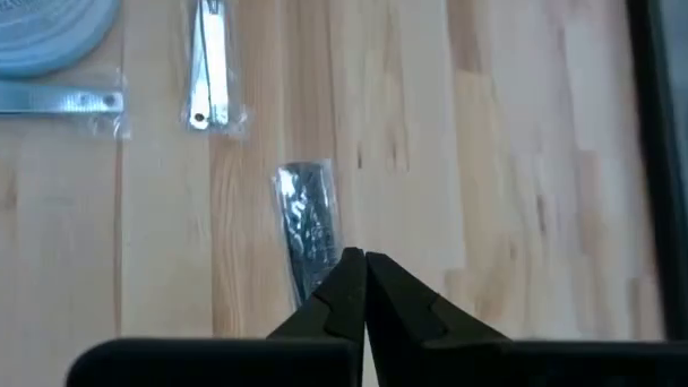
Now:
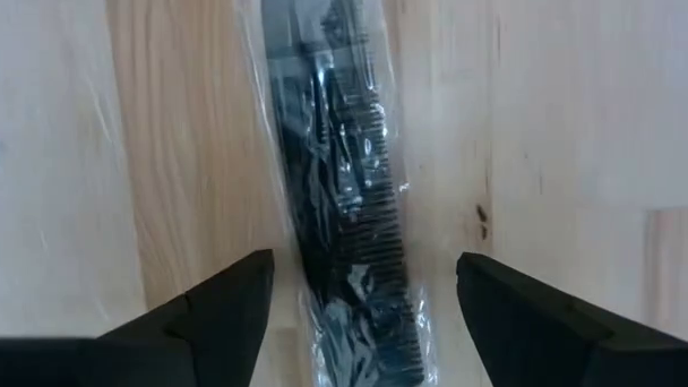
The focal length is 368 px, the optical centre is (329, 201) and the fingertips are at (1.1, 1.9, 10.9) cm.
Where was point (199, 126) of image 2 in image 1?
[250, 233]
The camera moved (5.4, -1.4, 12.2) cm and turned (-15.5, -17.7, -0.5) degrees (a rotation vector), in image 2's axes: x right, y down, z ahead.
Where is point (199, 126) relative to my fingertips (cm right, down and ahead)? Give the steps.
In image 1: (250, 233)
Lens distortion: small
Corrected for the turn = (250, 233) rotated by (15.5, 17.7, 0.5) degrees = (366, 132)
Disparity in x = 366 − 199 = 167 px
Pixels from centre = 366 − 329 = 37 px
Depth = (focal length × move right − pixels from centre × move ahead) ÷ disparity = (368 × 5.4 − 37 × 12.2) ÷ 167 = (1987.2 − 451.4) ÷ 167 = 1535.8 ÷ 167 = 9.2 cm
Right of the camera = (x − centre x) × depth ÷ focal length = (199 − 329) × 9.2 ÷ 368 = -3.2 cm
Down from the camera = (y − centre y) × depth ÷ focal length = (126 − 201) × 9.2 ÷ 368 = -1.9 cm
Offset = (right, down, depth) − fingertips = (-3.2, -1.9, 9.2) − (1.1, 1.9, 10.9) = (-4.3, -3.8, -1.7) cm
Would the fingertips close on that exact spot? no
